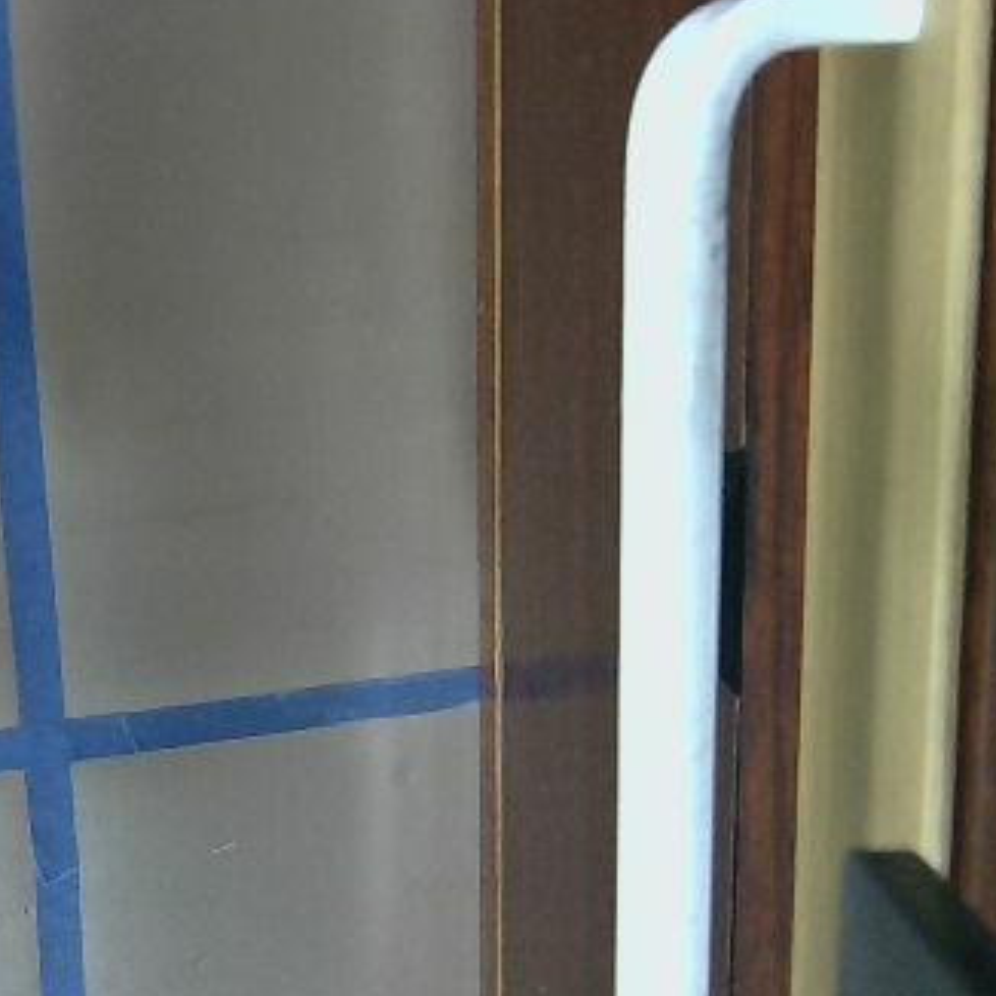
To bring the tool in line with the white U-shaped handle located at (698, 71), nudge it right.
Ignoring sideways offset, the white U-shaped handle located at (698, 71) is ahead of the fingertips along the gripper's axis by 0.3 in.
